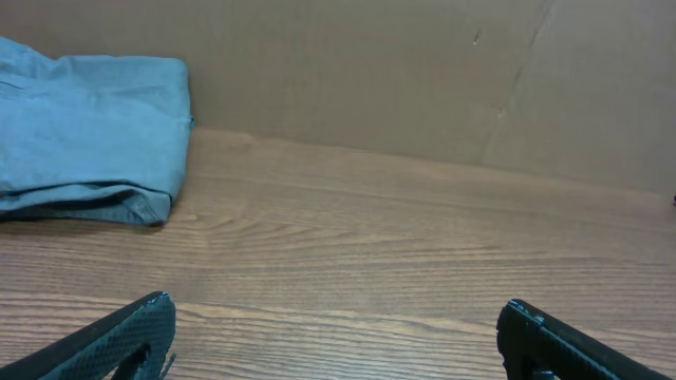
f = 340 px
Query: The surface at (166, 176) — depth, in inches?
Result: 14 in
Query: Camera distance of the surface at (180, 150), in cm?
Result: 39 cm
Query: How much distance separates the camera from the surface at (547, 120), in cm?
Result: 63 cm
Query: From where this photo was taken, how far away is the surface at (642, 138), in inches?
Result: 26 in
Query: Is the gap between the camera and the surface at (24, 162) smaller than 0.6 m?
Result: yep
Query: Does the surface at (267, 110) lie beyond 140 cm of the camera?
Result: nope
